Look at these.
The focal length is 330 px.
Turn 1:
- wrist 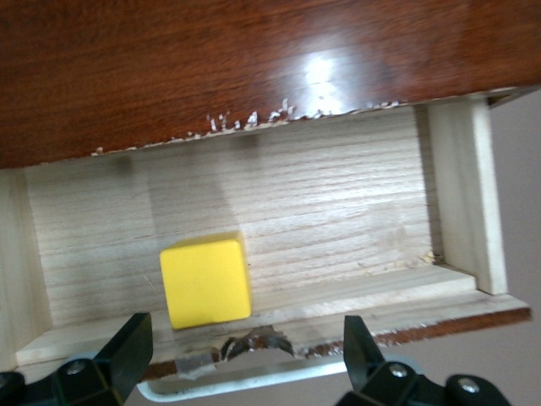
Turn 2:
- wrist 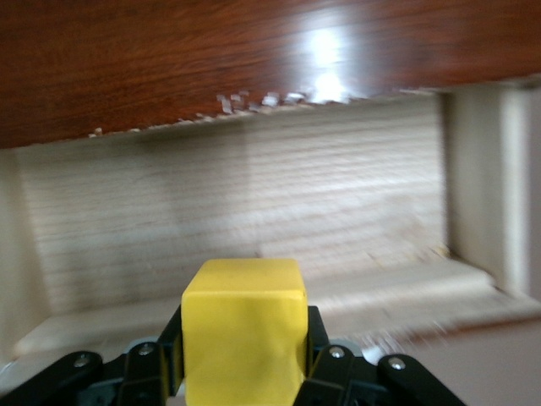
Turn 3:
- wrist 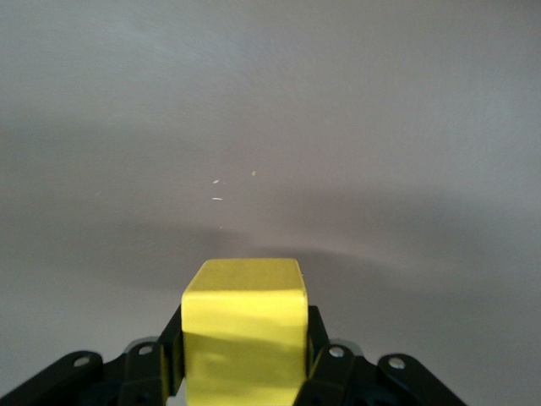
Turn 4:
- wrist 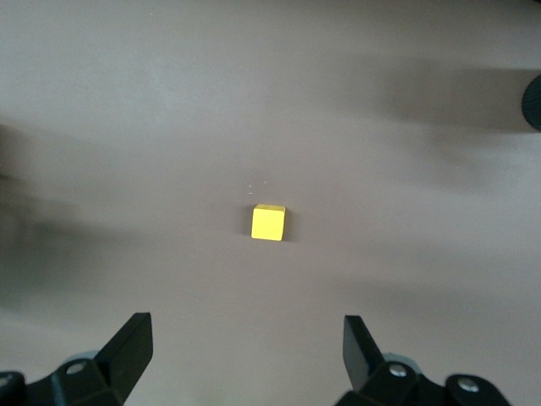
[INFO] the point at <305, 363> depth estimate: 61.9 centimetres.
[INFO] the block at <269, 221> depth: 52.4 centimetres.
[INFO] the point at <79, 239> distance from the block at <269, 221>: 37.8 centimetres.
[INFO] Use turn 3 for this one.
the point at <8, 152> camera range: 23.5 centimetres.
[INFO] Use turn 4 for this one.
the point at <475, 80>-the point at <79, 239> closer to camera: The point at <475, 80>.
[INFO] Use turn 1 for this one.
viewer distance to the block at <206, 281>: 19.4 centimetres.
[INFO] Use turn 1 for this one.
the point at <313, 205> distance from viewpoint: 24.7 centimetres.
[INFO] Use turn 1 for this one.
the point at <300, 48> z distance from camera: 16.3 centimetres.
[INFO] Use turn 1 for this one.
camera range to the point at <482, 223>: 21.0 centimetres.
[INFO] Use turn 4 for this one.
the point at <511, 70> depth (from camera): 50.9 centimetres.
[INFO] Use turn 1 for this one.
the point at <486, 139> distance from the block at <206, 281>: 19.7 centimetres.
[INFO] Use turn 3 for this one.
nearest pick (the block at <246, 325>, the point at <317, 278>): The block at <246, 325>.
